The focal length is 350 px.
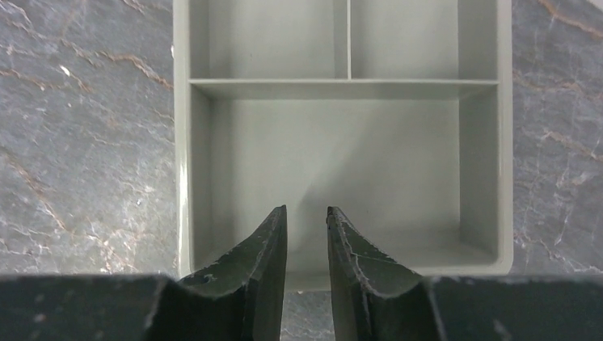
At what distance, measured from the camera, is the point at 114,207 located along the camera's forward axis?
0.575ft

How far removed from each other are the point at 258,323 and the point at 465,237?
14.7cm

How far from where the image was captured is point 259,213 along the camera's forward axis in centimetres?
17.8

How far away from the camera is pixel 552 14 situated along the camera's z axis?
18.6cm

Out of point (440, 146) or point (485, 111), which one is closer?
point (485, 111)

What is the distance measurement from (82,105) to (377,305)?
0.599 ft

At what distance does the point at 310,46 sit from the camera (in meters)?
0.179

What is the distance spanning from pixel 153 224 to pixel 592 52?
252 mm

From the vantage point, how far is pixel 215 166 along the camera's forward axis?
17.6 cm

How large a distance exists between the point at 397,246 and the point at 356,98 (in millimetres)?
80

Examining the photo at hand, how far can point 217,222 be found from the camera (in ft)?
0.573

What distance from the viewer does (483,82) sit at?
0.491 feet

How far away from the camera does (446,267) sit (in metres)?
0.152

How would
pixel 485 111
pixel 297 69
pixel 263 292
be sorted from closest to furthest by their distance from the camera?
1. pixel 263 292
2. pixel 485 111
3. pixel 297 69

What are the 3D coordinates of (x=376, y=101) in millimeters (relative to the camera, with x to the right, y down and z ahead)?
(39, -36, 179)

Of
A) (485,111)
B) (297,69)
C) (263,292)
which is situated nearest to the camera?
(263,292)

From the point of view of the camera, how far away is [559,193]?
18.7 cm

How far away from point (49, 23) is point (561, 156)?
0.898 ft

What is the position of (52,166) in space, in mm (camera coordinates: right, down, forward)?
(-122, -2, 174)

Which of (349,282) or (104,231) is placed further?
(104,231)

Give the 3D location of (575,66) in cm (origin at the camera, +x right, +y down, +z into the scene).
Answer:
(15.0, -5.7, 18.7)

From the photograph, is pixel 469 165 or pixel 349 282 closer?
pixel 349 282

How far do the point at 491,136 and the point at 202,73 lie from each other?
13.4cm
